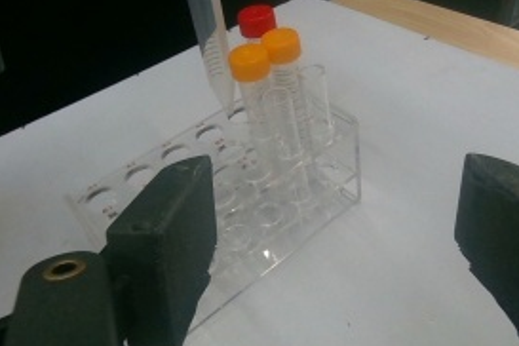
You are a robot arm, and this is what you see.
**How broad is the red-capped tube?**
Around 2.0 centimeters

